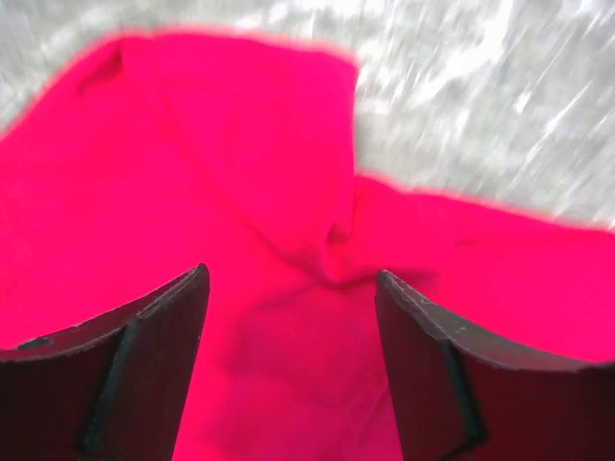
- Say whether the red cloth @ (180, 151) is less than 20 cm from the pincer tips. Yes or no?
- Yes
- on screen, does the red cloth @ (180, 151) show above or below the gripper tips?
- Above
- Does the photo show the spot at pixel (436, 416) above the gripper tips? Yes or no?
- No
